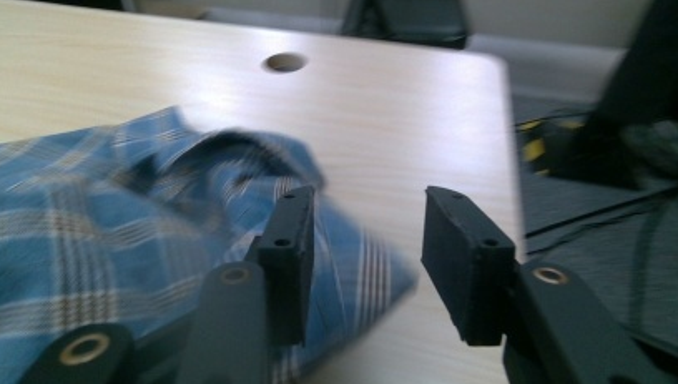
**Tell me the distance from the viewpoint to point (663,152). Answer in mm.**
1166 millimeters

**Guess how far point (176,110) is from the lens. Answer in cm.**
32.3 centimeters

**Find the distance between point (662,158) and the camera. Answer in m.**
1.155 meters

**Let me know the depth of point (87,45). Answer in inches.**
17.8 inches

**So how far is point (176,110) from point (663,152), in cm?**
146.7 centimeters

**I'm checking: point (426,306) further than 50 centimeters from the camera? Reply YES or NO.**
NO

